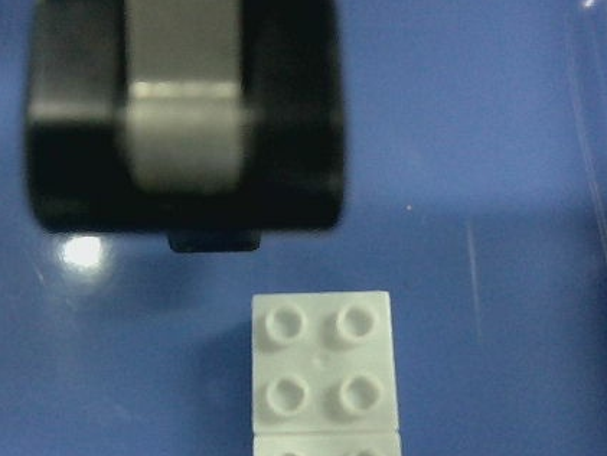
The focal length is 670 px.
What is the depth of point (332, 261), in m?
0.178
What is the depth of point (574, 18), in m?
0.198
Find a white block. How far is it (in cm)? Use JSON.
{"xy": [323, 371], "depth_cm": 14.8}
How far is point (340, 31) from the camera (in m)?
0.201
